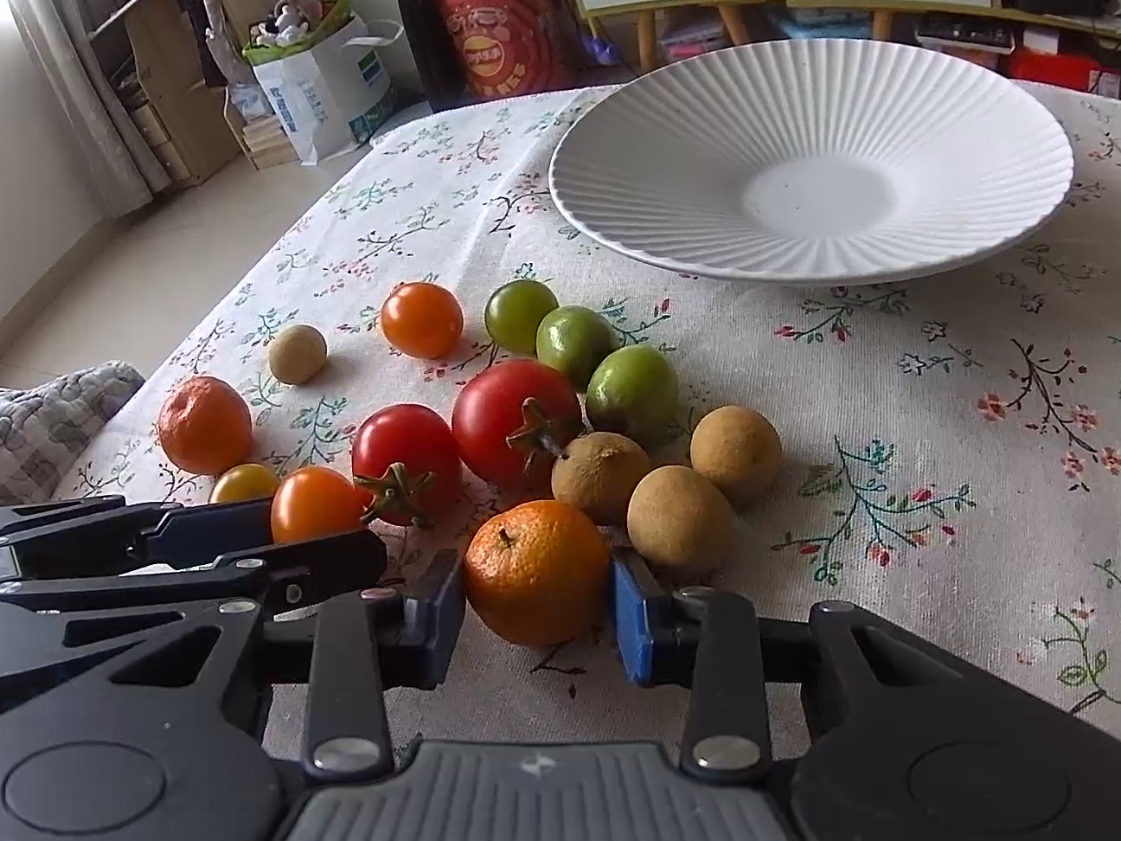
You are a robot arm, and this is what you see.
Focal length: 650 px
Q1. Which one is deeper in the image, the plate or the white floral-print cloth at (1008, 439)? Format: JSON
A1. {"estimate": "plate"}

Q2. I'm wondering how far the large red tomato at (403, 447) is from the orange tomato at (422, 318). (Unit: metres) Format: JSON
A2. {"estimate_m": 0.077}

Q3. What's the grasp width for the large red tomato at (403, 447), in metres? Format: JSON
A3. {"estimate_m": 0.031}

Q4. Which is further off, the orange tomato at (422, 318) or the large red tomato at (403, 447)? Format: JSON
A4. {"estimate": "orange tomato"}

